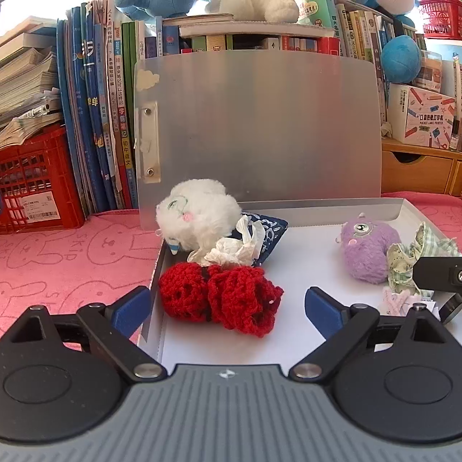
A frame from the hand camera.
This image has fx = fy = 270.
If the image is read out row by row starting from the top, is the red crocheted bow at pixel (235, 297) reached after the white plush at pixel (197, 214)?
yes
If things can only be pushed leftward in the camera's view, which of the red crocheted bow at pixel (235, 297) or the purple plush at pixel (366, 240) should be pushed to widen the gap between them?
the red crocheted bow
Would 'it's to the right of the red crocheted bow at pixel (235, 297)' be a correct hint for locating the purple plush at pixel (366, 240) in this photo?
yes
